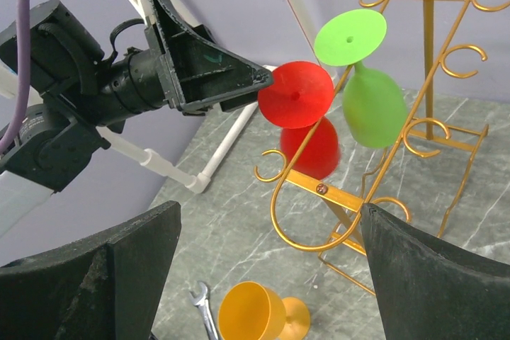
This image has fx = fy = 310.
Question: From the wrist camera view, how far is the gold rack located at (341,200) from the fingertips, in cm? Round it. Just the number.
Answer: 11

